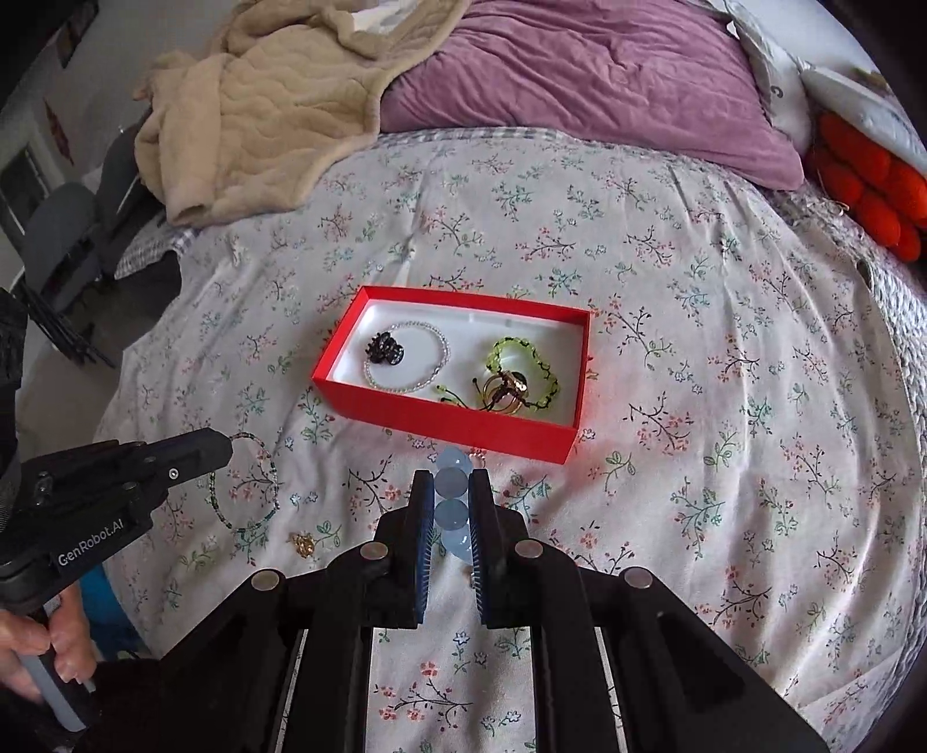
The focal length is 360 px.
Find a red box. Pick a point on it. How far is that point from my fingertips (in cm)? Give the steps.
Where the fingertips would meet: at (456, 488), depth ≈ 12.9 cm
Red box: at (446, 420), depth ≈ 22.7 cm
Ahead = object depth - fingertip depth = 22.7 - 12.9 = 9.8 cm
Right of the fingertips ≈ -0.5 cm
Down from the fingertips ≈ -1.7 cm
Distance = √(ahead² + right² + down²) = √(9.8² + (-0.5)² + (-1.7)²) = 10.0 cm
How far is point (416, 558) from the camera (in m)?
0.08
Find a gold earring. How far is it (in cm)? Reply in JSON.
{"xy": [303, 543], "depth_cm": 23.0}
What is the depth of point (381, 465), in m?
0.25
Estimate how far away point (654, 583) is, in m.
0.06
